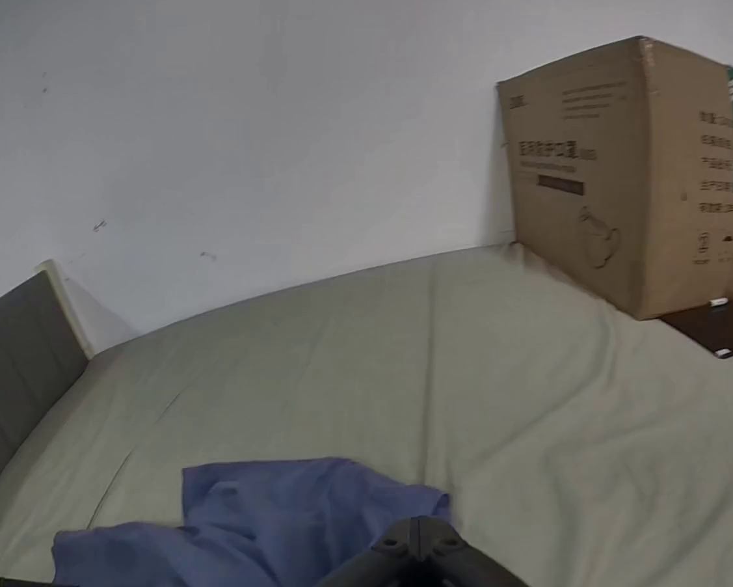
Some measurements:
Question: How much distance separates the camera from the surface at (627, 410)? Measure in millimetres. Digits only.
Answer: 353

Question: Let me know the depth of the surface at (211, 82). Measure in millimetres. Digits only.
Answer: 898

Question: How far into the scene is the surface at (449, 559), counting from the camera? Measure in millimetres. Digits only.
Answer: 70

